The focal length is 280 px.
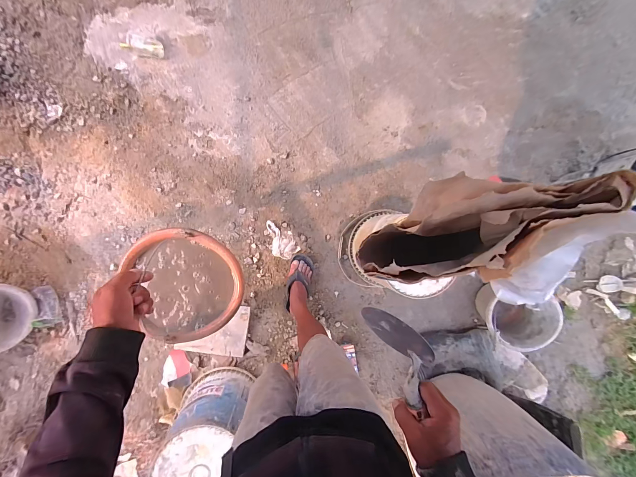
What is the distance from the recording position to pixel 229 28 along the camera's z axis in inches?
48.13

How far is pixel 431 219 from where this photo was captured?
1.509 feet

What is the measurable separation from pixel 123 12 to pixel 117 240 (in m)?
1.003

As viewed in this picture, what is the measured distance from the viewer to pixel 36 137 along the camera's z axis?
116.7 cm

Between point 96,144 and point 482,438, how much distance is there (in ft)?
5.850

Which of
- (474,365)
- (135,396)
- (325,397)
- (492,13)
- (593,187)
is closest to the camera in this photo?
(593,187)

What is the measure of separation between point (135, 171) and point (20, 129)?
497 millimetres

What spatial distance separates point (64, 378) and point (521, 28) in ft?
6.761

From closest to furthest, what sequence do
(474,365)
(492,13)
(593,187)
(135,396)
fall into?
(593,187), (135,396), (474,365), (492,13)

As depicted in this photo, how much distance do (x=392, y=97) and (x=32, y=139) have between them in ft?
5.138

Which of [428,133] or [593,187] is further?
[428,133]

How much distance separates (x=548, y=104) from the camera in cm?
126.7

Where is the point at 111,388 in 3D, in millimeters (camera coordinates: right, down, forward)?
(-247, 180, 331)

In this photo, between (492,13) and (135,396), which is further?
(492,13)

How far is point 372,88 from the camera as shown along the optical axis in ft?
4.175

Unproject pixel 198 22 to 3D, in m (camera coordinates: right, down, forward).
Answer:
(-0.526, -0.956, 1.221)

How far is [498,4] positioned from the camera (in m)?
1.386

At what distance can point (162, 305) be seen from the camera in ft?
1.996

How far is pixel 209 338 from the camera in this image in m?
1.113

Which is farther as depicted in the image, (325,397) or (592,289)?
(592,289)

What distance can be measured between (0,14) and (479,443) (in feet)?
7.811

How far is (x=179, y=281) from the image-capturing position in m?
0.615

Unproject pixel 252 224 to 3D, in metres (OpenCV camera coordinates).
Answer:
(-0.275, -0.059, 1.158)
